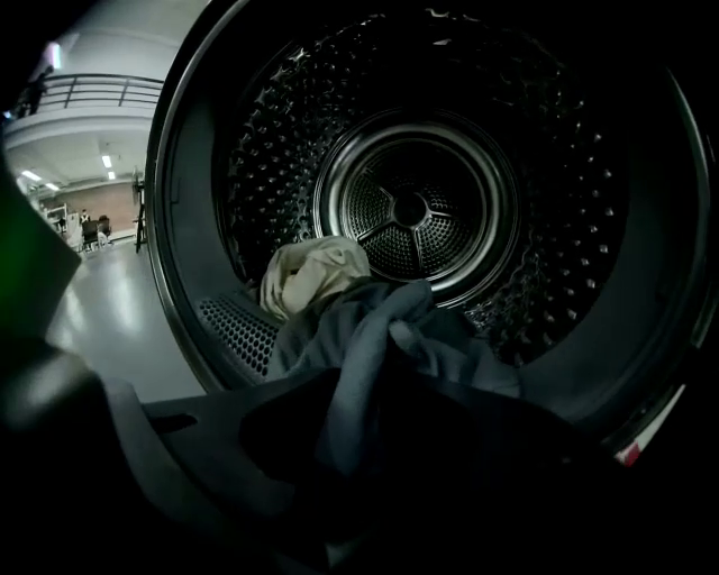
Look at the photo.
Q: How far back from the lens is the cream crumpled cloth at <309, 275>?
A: Somewhere near 8.7 in.
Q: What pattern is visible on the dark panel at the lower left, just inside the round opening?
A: The panel has a grid of small, closely spaced holes.
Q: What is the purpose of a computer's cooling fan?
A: A cooling fan moves air through the computer to carry heat away from its components.
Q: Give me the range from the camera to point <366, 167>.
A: That's 17.9 in.
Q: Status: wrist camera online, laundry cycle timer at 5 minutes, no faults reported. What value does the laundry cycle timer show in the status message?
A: The laundry cycle timer shows 5 minutes.
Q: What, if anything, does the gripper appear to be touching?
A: The gripper appears to be touching a bluish-grey piece of fabric.
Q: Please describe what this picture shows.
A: The picture shows a dark gripper in front of an open metal drum, resembling that of a washing machine or dryer, with pale and bluish-grey fabrics at its opening and a bright indoor space with a railing to the left.
